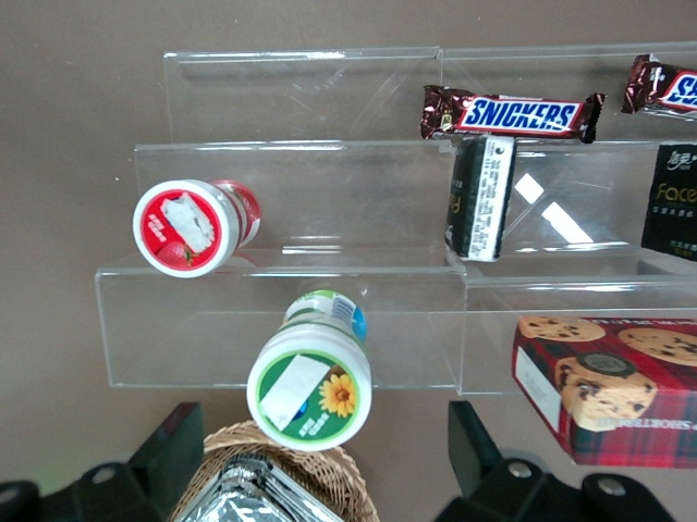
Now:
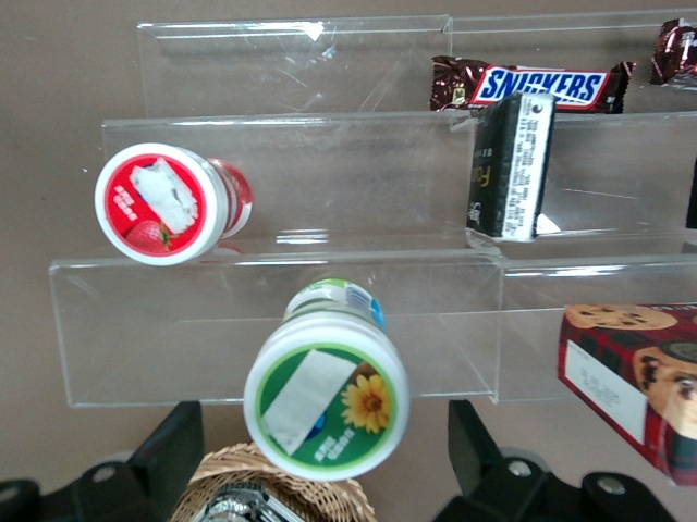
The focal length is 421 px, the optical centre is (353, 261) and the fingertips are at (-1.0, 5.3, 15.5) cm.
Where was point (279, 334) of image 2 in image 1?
[273, 341]
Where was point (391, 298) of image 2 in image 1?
[373, 306]
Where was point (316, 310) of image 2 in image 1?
[303, 322]
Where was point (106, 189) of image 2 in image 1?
[141, 217]
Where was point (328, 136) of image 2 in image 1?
[326, 161]
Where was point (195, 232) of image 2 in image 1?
[212, 251]
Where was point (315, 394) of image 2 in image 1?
[300, 387]
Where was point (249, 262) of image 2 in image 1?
[257, 274]
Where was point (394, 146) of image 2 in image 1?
[385, 170]
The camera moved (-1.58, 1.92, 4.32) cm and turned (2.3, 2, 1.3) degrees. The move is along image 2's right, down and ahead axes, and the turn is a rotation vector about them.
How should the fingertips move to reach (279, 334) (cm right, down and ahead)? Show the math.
Match in image 1: (273, 341)
Lens distortion: small
With the camera's turn undone = (273, 341) rotated by (-2.3, -2, -1.3) degrees = (259, 361)
Disparity in y = 361 − 334 = 27 px
Pixels from centre = 361 − 261 = 100 px
Depth = (focal length × move down − pixels from centre × move ahead) ÷ disparity = (421 × 1.92 − 100 × 4.32) ÷ 27 = (808.32 − 432) ÷ 27 = 376.32 ÷ 27 = 13.9 cm
Right of the camera = (x − centre x) × depth ÷ focal length = (279 − 353) × 13.9 ÷ 421 = -2.4 cm
Down from the camera = (y − centre y) × depth ÷ focal length = (334 − 261) × 13.9 ÷ 421 = 2.4 cm
Offset = (right, down, depth) − fingertips = (-2.4, 2.4, 13.9) − (-1.0, 5.3, 15.5) = (-1.4, -2.9, -1.6) cm
Between the fingers? no
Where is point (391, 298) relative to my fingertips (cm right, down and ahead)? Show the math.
Match in image 1: (373, 306)
Lens distortion: small
With the camera's turn undone = (373, 306) rotated by (-2.3, -2, -1.3) degrees = (360, 323)
Disparity in x = 360 − 391 = -31 px
Pixels from centre = 360 − 353 = 7 px
Depth = (focal length × move right − pixels from centre × move ahead) ÷ disparity = (421 × (-1.58) − 7 × 4.32) ÷ (-31) = (-665.18 − 30.24) ÷ (-31) = -695.42 ÷ (-31) = 22.4 cm
Right of the camera = (x − centre x) × depth ÷ focal length = (391 − 353) × 22.4 ÷ 421 = 2.0 cm
Down from the camera = (y − centre y) × depth ÷ focal length = (298 − 261) × 22.4 ÷ 421 = 2.0 cm
Offset = (right, down, depth) − fingertips = (2.0, 2.0, 22.4) − (-1.0, 5.3, 15.5) = (3.0, -3.3, 6.9) cm
Between the fingers? no
